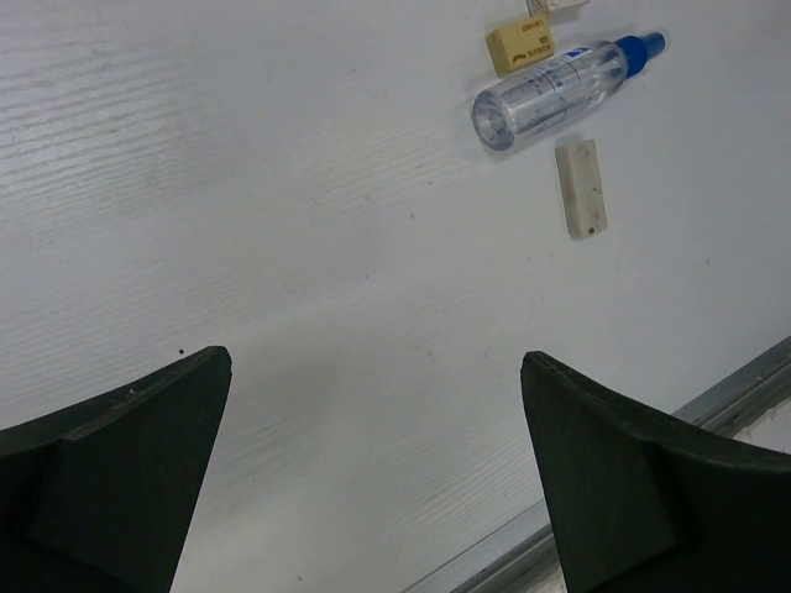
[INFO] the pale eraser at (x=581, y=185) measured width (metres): 0.023
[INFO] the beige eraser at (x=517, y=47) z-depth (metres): 0.249
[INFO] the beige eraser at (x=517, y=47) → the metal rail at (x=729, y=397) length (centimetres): 30.7
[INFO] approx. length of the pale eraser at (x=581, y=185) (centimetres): 5.6
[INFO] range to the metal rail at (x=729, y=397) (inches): 14.5
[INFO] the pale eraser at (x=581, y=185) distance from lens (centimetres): 27.5
